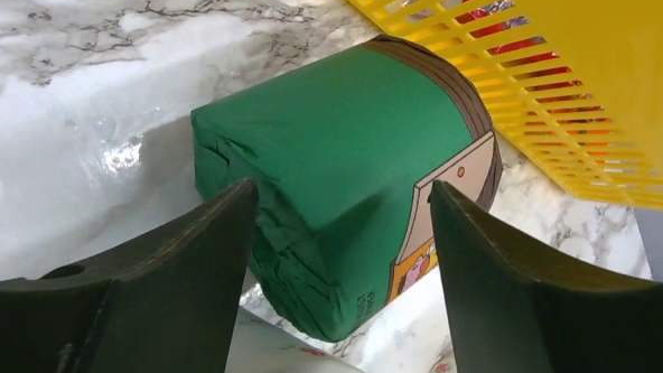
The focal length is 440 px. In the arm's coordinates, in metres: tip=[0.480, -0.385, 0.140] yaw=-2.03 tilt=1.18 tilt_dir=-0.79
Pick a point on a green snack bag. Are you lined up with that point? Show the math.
Green snack bag: pixel (344, 141)
Spot straight below the gripper: (337, 192)
Gap right in the image ≈ 0.005 m
Gap up in the image ≈ 0.019 m
Image right, in the arm's axes = (cos(yaw), sin(yaw)) = (cos(-2.03), sin(-2.03)) = (-0.443, -0.896)
Image up, in the arm's axes = (-sin(yaw), cos(yaw)) = (0.896, -0.443)
Move = gap right * image right + gap up * image up = 0.005 * (-0.443, -0.896) + 0.019 * (0.896, -0.443) = (0.015, -0.013) m
New position = tip + move = (0.480, -0.385) + (0.015, -0.013) = (0.495, -0.398) m
Length of the move = sqrt(0.015^2 + (-0.013)^2) = 0.01985 m
Lined up (within 0.02 m)? 0.01985 < 0.02, so yes
